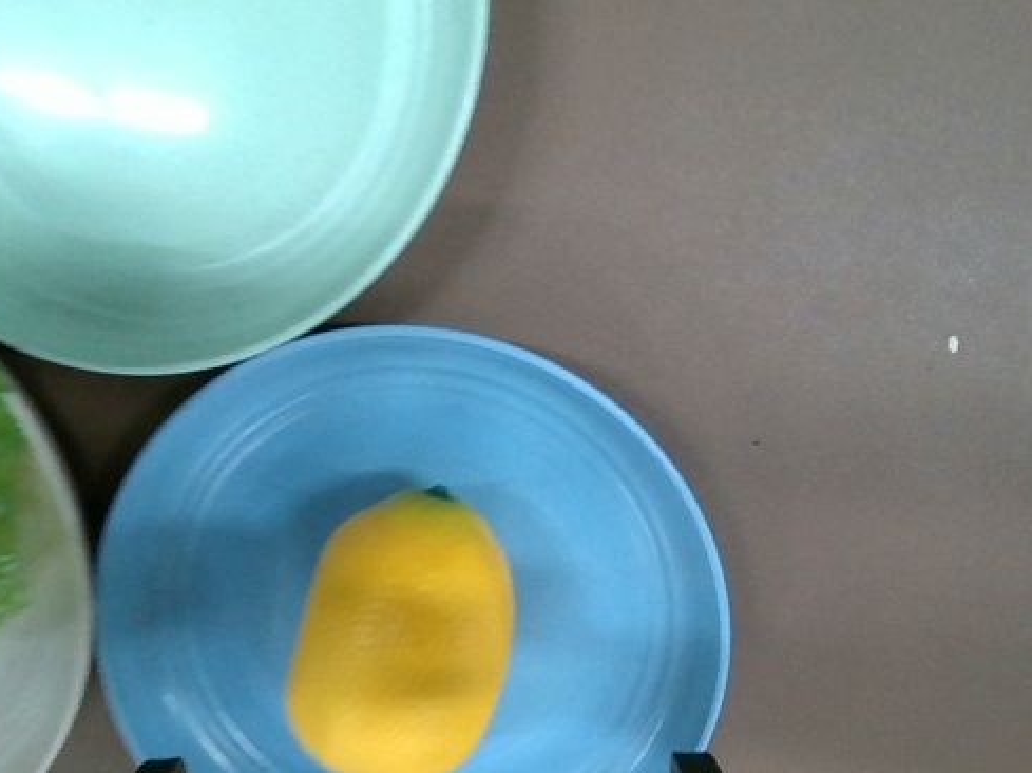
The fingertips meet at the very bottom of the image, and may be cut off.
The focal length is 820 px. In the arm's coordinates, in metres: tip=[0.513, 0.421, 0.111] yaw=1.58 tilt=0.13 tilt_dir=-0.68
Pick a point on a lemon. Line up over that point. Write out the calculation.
Lemon: pixel (406, 638)
Going straight down, the gripper lands at: (459, 648)
Gap right in the picture ≈ -0.013 m
Gap up in the picture ≈ 0.004 m
Picture right, in the arm's axes = (cos(yaw), sin(yaw)) = (cos(1.58), sin(1.58)) = (-0.009, 1.000)
Picture up, in the arm's axes = (-sin(yaw), cos(yaw)) = (-1.000, -0.009)
Move = gap right × picture right + gap up × picture up = -0.013 × (-0.009, 1.000) + 0.004 × (-1.000, -0.009) = (-0.004, -0.013) m
Target = tip + move = (0.513, 0.421) + (-0.004, -0.013) = (0.509, 0.408) m
Length of the move = √((-0.004)² + (-0.013)²) = 0.014 m
Lined up already (within 0.02 m)? 0.014 < 0.02, so yes
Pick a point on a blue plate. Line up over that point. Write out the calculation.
Blue plate: pixel (638, 575)
Going straight down, the gripper lands at: (459, 648)
Gap right in the picture ≈ 0.052 m
Gap up in the picture ≈ 0.007 m
Picture right, in the arm's axes = (cos(yaw), sin(yaw)) = (cos(1.58), sin(1.58)) = (-0.009, 1.000)
Picture up, in the arm's axes = (-sin(yaw), cos(yaw)) = (-1.000, -0.009)
Move = gap right × picture right + gap up × picture up = 0.052 × (-0.009, 1.000) + 0.007 × (-1.000, -0.009) = (-0.007, 0.052) m
Target = tip + move = (0.513, 0.421) + (-0.007, 0.052) = (0.506, 0.473) m
Length of the move = √((-0.007)² + 0.052²) = 0.052 m
Lined up already (within 0.02 m)? 0.052 ≥ 0.02, so no
